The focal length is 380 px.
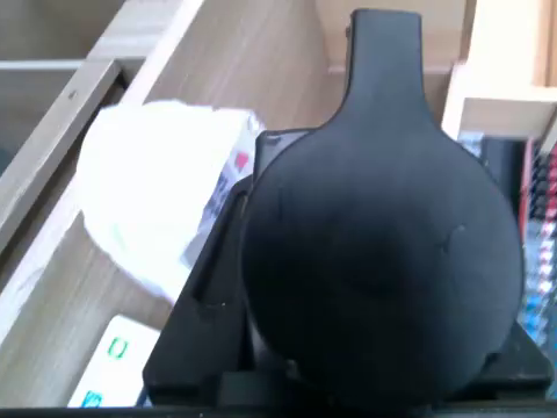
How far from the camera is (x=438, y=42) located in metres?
0.623

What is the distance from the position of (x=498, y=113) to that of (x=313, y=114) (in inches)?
13.79

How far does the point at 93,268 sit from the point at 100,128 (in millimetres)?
120

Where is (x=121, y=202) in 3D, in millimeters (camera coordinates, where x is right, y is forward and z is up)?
(-123, 298, 5)

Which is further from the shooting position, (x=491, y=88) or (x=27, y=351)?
(x=491, y=88)

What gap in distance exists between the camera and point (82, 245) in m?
0.311

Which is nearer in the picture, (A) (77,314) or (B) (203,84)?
(A) (77,314)

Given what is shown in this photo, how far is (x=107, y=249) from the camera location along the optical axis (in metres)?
0.311

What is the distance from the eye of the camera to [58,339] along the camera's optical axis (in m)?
0.311

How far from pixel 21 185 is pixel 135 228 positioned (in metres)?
0.144

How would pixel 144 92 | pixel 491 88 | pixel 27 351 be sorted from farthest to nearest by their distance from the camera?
1. pixel 491 88
2. pixel 144 92
3. pixel 27 351

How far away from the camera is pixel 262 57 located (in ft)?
1.802

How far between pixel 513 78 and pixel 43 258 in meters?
0.846

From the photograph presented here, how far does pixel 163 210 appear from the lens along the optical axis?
306 mm

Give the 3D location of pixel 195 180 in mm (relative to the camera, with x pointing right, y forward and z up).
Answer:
(-66, 302, 23)

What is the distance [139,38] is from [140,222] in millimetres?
244

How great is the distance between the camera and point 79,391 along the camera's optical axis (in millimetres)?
319

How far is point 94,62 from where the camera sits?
1.433 feet

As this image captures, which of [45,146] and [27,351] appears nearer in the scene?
[27,351]

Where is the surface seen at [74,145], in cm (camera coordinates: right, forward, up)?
(-21.0, 39.3, 6.6)

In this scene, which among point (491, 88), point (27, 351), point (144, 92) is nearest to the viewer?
point (27, 351)

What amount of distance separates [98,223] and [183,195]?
0.071 m

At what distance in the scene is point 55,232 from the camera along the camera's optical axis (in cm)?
29.6
